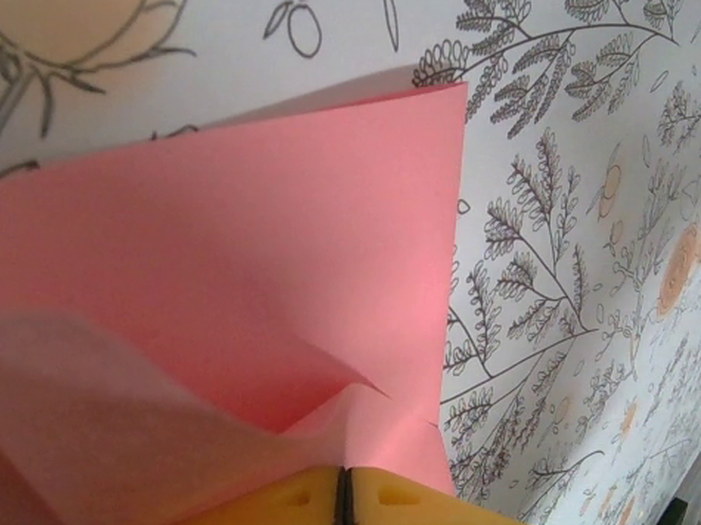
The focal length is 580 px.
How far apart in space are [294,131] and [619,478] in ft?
0.887

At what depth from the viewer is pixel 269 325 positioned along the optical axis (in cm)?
7.1

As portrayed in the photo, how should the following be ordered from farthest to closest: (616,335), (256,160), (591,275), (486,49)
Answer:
(616,335), (591,275), (486,49), (256,160)

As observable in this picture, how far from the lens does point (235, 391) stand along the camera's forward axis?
70mm

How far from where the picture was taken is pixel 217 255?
2.45 inches

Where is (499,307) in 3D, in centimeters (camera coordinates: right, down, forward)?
(3.1, 0.9, 12.0)

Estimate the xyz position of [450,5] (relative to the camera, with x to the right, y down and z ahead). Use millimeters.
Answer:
(14, -36, 81)

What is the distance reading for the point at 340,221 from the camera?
2.96 inches

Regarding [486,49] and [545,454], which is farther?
[545,454]

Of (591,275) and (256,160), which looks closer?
(256,160)

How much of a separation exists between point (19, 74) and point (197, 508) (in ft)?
0.171

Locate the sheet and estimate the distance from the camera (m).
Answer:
(223, 269), 0.063 m

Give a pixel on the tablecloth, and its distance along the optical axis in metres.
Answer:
(563,223), 0.132 metres

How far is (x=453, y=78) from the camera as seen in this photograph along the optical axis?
0.284ft

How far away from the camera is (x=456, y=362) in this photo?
11.3cm

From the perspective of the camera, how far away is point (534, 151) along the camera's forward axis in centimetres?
11.2

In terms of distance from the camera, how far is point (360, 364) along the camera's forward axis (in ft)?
0.290

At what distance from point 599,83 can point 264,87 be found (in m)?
0.091

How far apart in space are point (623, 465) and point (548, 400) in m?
0.144
